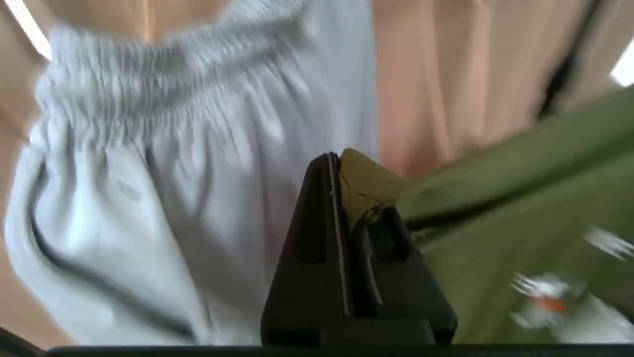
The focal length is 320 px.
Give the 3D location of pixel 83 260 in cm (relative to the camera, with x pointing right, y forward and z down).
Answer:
(-8.3, 11.9, 3.0)

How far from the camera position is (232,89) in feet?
0.564

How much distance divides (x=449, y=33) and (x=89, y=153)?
700mm

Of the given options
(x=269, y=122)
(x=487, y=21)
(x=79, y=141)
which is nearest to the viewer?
(x=79, y=141)

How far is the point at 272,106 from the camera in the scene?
204 millimetres

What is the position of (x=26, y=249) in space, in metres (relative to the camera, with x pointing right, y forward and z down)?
(-0.098, 0.111, 0.024)

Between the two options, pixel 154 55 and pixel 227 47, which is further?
pixel 227 47

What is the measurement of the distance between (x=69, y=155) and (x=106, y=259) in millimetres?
40

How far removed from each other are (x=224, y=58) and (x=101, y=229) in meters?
0.094

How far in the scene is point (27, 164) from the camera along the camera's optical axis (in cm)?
10.7

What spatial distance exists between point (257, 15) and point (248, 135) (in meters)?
0.062

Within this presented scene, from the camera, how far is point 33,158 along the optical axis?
0.107 metres

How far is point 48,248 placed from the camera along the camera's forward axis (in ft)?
0.376

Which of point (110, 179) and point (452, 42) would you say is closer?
point (110, 179)

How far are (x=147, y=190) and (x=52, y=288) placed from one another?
0.158 ft

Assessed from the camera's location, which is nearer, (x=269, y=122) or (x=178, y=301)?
(x=178, y=301)

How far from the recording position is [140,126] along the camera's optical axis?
0.421 feet

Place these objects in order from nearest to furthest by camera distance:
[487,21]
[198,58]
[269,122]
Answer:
[198,58] < [269,122] < [487,21]

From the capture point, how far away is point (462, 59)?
27.36 inches

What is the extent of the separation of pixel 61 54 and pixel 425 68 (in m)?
0.694

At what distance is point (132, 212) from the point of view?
0.403 feet

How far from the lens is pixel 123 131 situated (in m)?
0.122

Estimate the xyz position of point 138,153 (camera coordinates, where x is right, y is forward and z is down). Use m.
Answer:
(-0.068, 0.127, -0.010)
